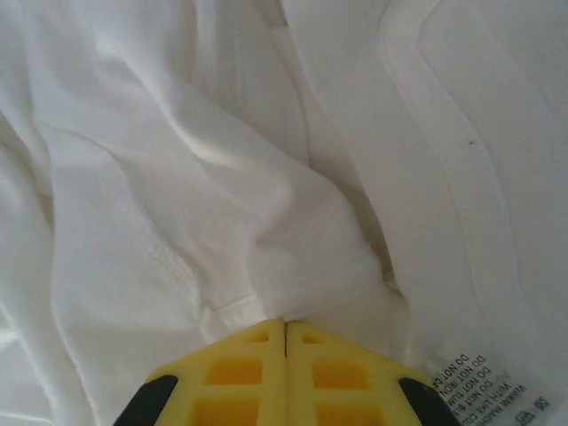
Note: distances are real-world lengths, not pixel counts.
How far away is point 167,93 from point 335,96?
0.05m

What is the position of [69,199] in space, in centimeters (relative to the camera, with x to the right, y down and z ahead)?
(-7.8, -0.5, 12.7)

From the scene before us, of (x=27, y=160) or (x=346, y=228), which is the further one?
(x=27, y=160)

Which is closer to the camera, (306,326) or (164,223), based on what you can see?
(306,326)

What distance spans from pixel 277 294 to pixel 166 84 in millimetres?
71

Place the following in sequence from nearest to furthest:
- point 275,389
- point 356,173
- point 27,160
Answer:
point 275,389 → point 356,173 → point 27,160

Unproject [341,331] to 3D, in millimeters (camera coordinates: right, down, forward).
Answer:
(17, 35, 102)

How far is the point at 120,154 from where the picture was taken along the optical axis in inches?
4.67

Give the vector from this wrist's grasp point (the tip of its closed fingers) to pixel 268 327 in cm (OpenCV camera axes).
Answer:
(-0.5, -0.6, -0.9)

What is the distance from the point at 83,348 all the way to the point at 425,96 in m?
0.14

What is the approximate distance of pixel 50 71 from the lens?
0.12 m

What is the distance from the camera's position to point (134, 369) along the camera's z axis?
12.8cm

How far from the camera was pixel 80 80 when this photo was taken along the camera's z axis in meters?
0.12

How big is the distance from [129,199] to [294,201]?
0.197ft

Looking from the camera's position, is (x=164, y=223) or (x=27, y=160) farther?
(x=27, y=160)

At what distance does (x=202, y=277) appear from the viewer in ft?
0.38

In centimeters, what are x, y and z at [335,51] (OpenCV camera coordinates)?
(1.6, -4.7, 10.1)

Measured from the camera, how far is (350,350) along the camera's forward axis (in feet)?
0.24

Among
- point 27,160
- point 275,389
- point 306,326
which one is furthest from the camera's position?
point 27,160

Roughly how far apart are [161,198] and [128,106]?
0.03 metres

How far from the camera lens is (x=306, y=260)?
100mm

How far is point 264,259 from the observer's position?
9.9cm

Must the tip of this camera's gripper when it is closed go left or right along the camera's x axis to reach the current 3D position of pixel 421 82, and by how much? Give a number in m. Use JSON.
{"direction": "right", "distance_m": 0.038}

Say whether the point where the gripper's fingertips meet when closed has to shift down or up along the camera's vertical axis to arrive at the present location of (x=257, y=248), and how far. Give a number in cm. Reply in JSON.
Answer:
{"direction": "up", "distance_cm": 2.4}

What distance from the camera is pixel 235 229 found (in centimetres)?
11.1

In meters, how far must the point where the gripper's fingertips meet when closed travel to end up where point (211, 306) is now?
0.03
